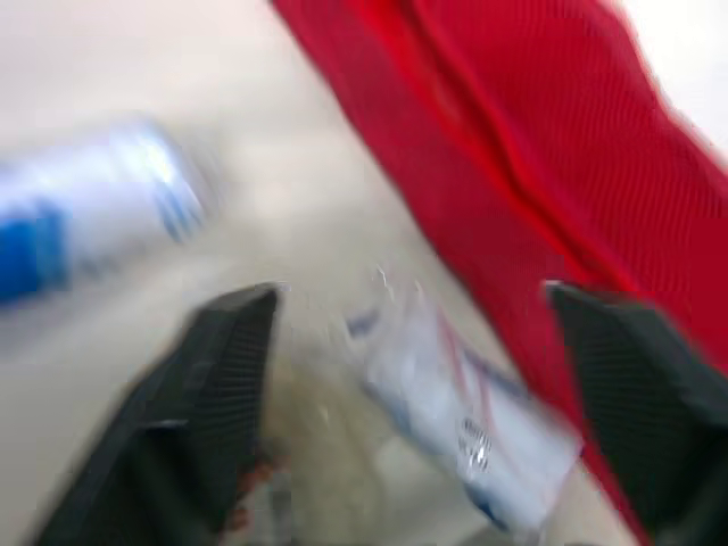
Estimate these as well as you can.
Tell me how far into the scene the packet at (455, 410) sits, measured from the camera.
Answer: ~4.4 inches.
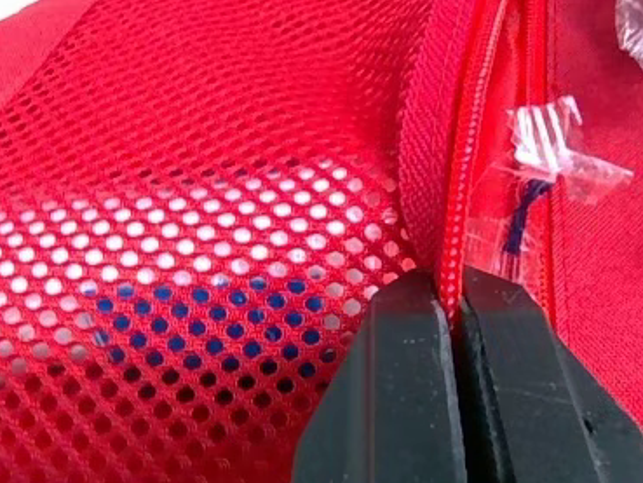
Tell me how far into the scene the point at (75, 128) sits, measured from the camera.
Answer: ~5.3 inches.
